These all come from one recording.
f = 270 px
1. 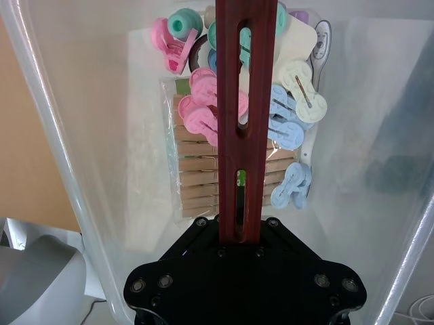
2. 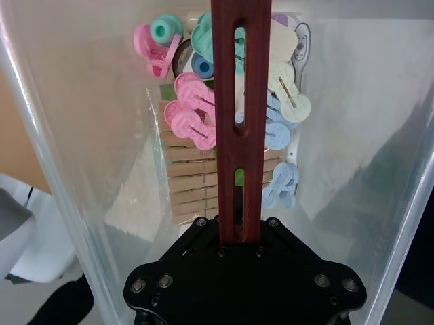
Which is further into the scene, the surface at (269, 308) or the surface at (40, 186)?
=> surface at (40, 186)
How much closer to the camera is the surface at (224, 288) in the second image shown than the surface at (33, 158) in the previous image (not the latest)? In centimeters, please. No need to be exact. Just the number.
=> 31
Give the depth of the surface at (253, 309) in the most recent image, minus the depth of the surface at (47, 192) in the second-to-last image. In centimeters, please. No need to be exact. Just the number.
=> -35
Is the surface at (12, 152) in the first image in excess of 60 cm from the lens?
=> No.
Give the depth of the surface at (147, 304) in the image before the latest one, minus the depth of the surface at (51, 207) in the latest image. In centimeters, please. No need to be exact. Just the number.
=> -53
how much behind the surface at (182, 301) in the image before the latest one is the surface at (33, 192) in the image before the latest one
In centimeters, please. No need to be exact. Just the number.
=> 35
